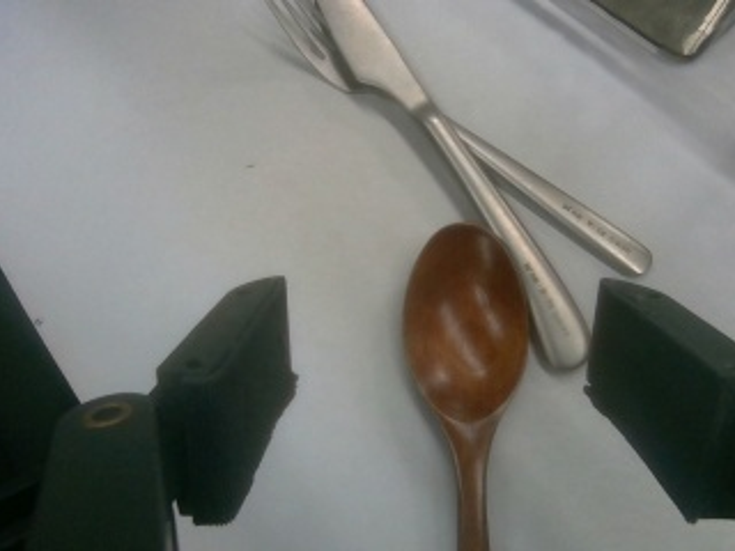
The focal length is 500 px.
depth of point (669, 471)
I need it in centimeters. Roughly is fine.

around 7 cm

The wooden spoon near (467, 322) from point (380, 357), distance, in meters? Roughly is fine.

around 0.03 m

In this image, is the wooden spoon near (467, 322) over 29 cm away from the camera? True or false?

false

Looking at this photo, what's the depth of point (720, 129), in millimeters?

around 195 mm

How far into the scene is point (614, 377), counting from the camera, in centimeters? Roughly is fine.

around 9 cm

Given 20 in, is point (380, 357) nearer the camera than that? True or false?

true

